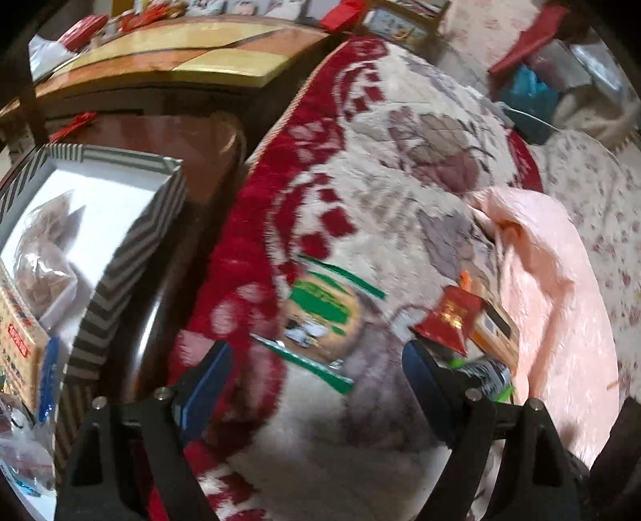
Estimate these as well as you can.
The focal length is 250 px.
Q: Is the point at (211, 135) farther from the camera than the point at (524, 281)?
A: No
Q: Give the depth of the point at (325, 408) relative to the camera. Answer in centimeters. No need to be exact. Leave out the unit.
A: 13
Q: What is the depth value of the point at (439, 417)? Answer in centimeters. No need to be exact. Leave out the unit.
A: 7
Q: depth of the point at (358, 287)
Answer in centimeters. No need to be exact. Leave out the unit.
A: 18
